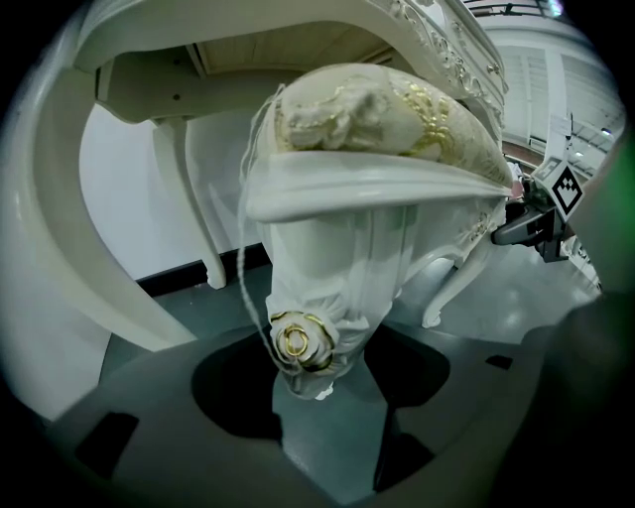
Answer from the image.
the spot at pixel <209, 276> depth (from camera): 424 millimetres
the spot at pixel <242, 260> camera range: 476 millimetres
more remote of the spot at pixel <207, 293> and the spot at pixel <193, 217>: the spot at pixel <207, 293>
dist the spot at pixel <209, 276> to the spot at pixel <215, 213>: 202 millimetres
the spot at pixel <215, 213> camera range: 389 millimetres
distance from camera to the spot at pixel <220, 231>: 421 millimetres
